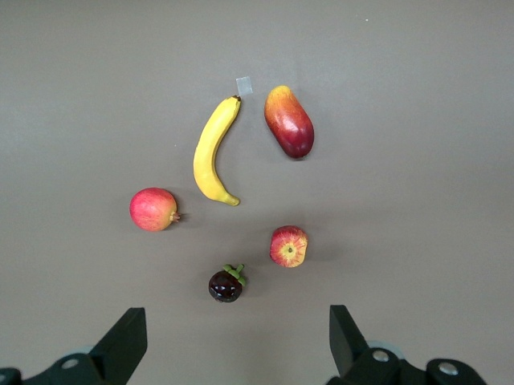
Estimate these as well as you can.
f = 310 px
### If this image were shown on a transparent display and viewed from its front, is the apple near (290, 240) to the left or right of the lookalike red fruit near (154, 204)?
right

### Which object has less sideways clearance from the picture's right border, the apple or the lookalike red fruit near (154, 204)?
the apple

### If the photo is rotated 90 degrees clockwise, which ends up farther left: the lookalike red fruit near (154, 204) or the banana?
the lookalike red fruit

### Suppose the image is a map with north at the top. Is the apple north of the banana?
no

